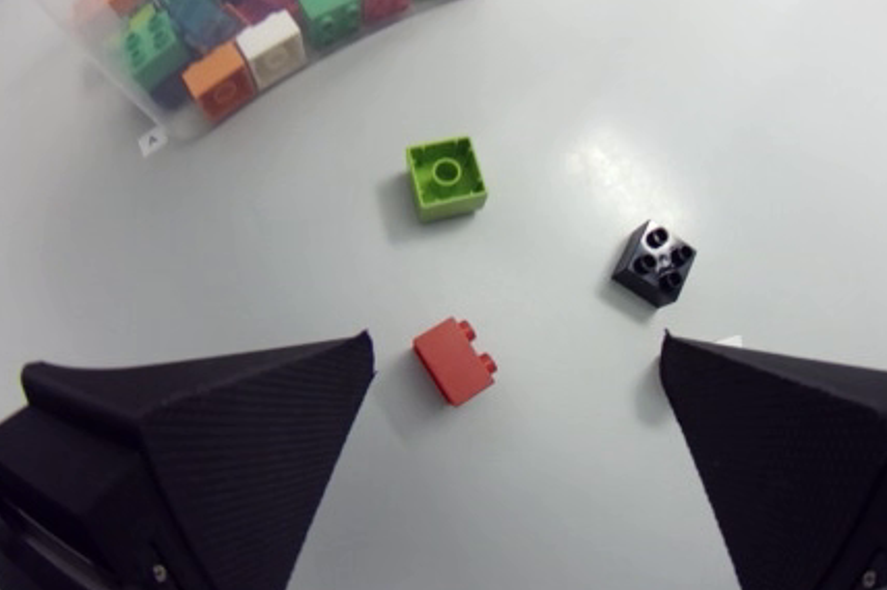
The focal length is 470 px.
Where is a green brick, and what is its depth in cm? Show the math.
Pixel: (448, 189)
Opposite edges: (413, 185), (478, 172)
Size in pixels = √((478 - 413)² + (185 - 172)²) = 66 px
Actual size ≈ 3.2 cm
Distance from the camera = focal length × actual size / size in pixels = 470 × 3.2 / 66 = 22.8 cm
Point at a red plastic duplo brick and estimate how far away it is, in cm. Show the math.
Pixel: (459, 367)
Opposite edges: (436, 327), (477, 394)
Size in pixels = √((477 - 436)² + (394 - 327)²) = 79 px
Actual size ≈ 3.1 cm
Distance from the camera = focal length × actual size / size in pixels = 470 × 3.1 / 79 = 18.4 cm
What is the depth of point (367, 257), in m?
0.21
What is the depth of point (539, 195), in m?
0.24
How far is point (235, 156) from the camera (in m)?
0.22
